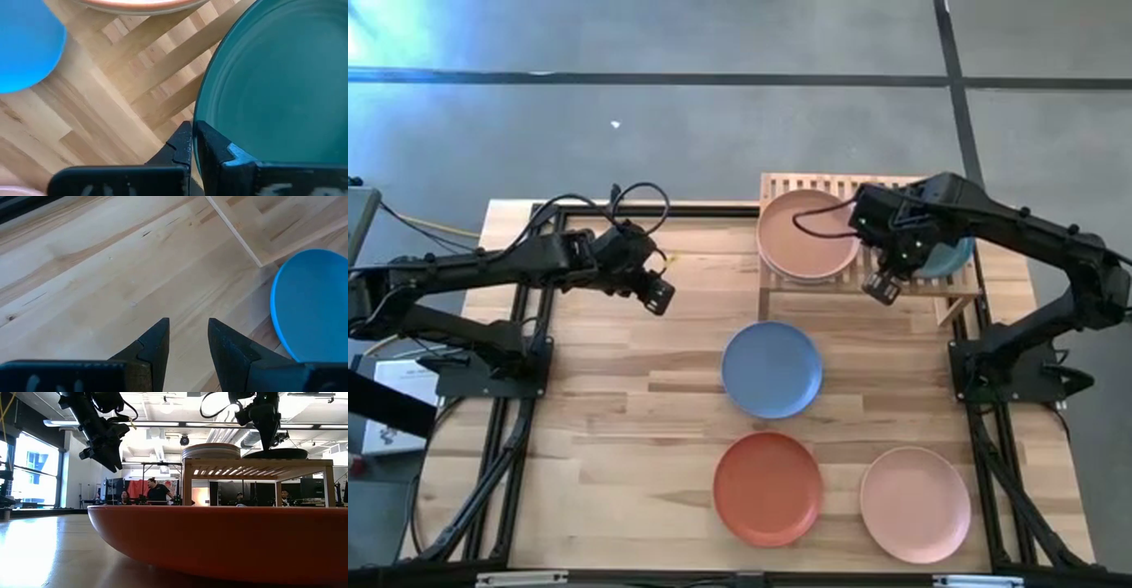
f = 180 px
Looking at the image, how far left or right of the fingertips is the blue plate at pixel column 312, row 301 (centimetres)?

22.0 right

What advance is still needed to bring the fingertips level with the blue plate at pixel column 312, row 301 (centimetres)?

17.5

